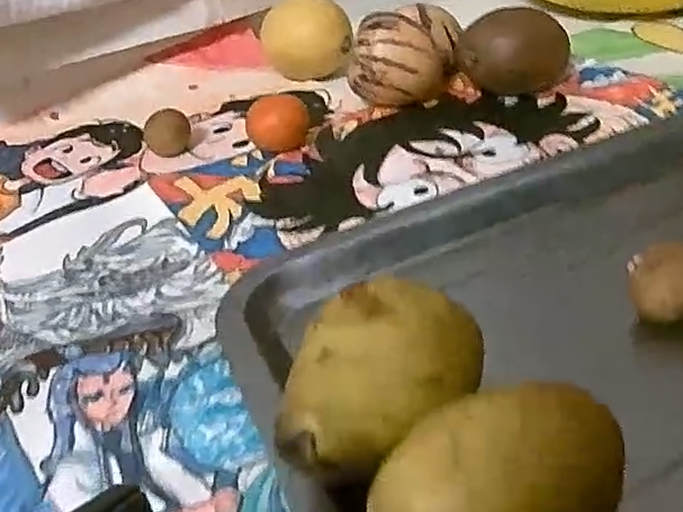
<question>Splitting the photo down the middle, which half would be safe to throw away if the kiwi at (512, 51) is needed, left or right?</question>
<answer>Left</answer>
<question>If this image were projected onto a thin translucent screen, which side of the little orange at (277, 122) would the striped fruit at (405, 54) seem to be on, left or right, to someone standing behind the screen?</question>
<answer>Left</answer>
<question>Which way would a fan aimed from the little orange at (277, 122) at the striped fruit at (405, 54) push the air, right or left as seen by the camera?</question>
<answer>Right</answer>
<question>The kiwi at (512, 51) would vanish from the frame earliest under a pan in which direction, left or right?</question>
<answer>Left</answer>
